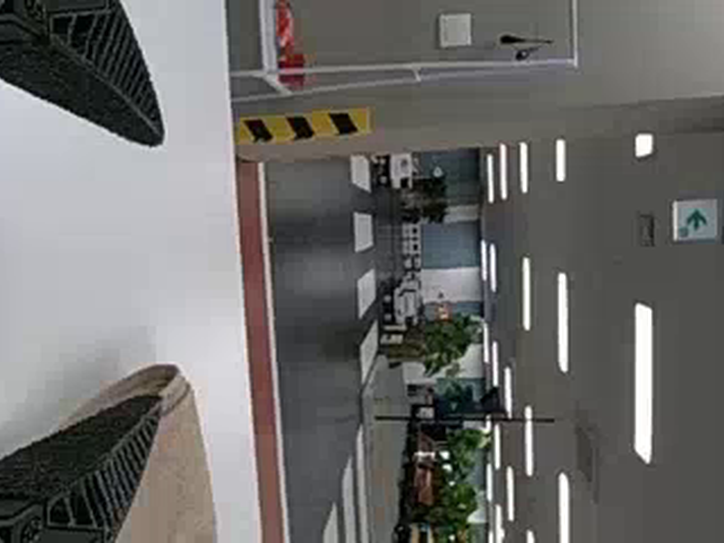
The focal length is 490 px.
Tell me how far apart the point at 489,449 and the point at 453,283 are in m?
3.84

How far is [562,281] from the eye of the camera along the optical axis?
644.7 cm

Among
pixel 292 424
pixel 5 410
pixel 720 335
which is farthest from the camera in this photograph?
pixel 292 424

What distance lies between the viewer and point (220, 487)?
1.725 feet

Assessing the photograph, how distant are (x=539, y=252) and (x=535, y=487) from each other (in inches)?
148.92

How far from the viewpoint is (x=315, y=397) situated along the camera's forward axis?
421.7 cm

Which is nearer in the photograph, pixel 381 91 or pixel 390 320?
pixel 381 91

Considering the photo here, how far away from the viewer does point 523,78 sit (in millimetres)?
1990

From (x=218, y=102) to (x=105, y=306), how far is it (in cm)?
28.8

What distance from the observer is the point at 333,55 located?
6.896 feet

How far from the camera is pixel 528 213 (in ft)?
27.56

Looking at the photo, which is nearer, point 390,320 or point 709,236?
point 709,236

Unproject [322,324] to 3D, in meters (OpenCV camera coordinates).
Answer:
(-0.370, 0.498, 4.601)

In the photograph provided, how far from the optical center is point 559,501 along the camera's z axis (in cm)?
654.4

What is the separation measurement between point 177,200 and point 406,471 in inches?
421.47

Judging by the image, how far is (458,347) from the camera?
10048mm

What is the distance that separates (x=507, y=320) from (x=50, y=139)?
10975 millimetres

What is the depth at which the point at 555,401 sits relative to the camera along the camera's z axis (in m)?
7.16

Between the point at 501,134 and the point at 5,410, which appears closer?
the point at 5,410

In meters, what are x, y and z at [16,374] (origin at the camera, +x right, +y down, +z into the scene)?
(-0.197, 0.059, 0.275)

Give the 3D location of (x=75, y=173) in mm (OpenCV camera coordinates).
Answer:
(-194, -67, 328)

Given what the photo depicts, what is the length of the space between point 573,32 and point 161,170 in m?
1.79

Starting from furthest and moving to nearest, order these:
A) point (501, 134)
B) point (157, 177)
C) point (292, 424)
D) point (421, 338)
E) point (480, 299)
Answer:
point (480, 299)
point (421, 338)
point (292, 424)
point (501, 134)
point (157, 177)
